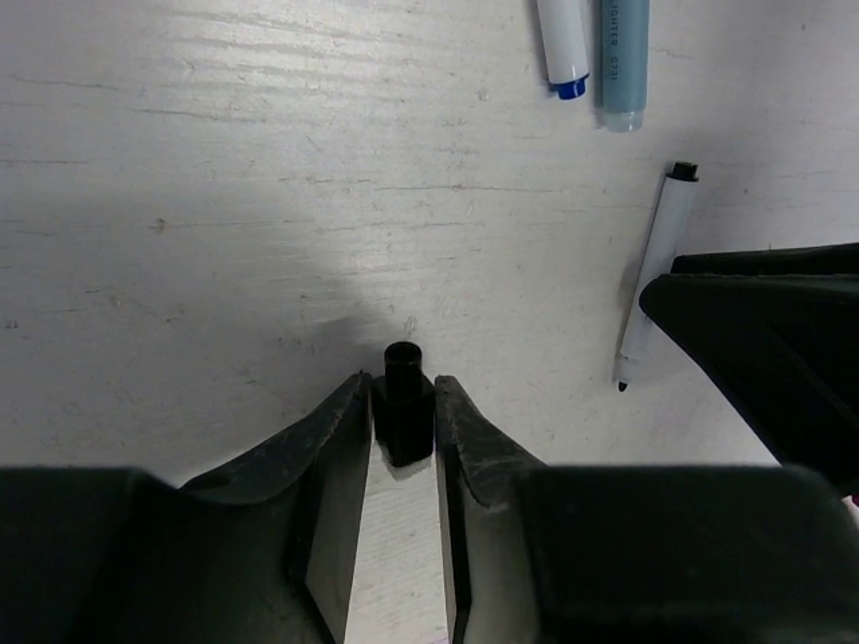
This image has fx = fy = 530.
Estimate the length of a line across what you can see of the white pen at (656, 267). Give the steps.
Real size: about 9.0 cm
Endpoints: (622, 391), (686, 164)
Apparent size = sqrt((686 - 622)^2 + (391 - 164)^2) = 236 px
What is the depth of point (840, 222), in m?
0.24
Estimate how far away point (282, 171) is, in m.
0.12
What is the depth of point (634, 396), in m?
0.22
